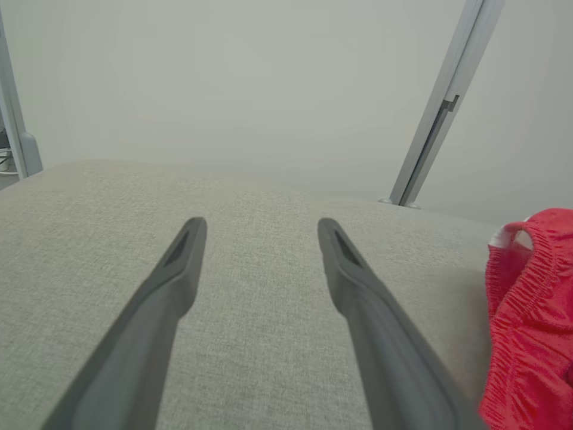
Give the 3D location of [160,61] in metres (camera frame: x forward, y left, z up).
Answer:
(0.626, 0.283, 0.345)

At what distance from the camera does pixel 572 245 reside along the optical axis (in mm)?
215

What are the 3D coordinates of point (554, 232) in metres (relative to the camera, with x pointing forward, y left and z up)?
(0.222, -0.199, -0.013)

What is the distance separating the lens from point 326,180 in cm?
73.8

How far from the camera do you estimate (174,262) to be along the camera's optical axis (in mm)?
82

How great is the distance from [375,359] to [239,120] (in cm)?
68.0

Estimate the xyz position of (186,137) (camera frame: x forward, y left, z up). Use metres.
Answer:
(0.714, 0.251, 0.194)

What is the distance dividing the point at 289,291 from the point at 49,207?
276 millimetres

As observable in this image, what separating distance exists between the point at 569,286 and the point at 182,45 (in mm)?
716

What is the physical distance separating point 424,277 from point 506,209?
610 millimetres

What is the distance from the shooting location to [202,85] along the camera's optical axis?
64.6 centimetres

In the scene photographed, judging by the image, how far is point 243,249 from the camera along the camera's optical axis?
0.28 m

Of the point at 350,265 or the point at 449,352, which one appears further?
the point at 449,352

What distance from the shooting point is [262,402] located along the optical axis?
0.17m

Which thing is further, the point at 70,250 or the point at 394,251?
the point at 394,251

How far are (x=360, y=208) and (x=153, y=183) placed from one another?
0.28 metres

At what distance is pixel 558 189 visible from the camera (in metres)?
0.70

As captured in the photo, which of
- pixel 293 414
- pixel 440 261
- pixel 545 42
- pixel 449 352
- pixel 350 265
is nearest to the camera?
pixel 350 265

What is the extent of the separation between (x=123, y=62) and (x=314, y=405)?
76.0 cm

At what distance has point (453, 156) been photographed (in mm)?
684

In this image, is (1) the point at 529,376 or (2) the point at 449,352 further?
(2) the point at 449,352

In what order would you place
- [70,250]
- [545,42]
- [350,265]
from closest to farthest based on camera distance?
1. [350,265]
2. [70,250]
3. [545,42]

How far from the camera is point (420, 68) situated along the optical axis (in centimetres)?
59.4
